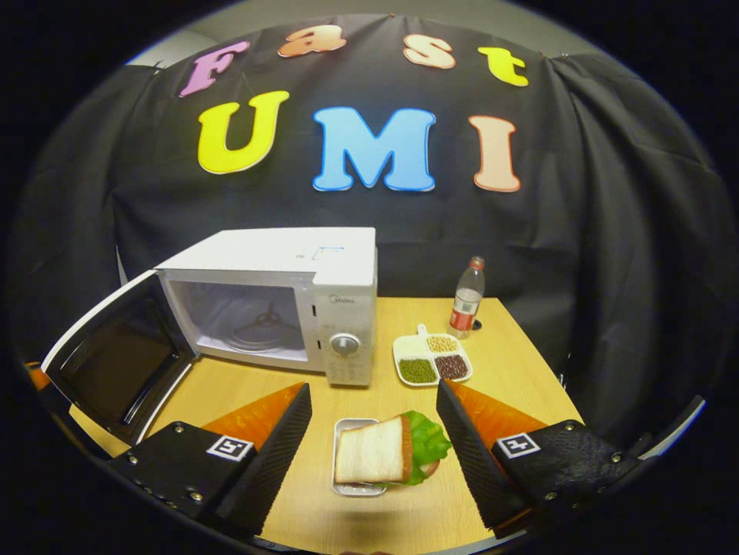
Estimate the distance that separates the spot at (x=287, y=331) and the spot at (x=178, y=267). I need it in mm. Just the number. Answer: 294
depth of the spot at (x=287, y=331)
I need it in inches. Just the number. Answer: 21.1
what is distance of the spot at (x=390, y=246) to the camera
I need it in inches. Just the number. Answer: 29.4
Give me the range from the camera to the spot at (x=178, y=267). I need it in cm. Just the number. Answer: 35.5
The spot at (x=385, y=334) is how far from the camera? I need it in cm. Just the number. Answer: 60.9
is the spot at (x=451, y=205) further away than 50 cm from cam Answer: yes
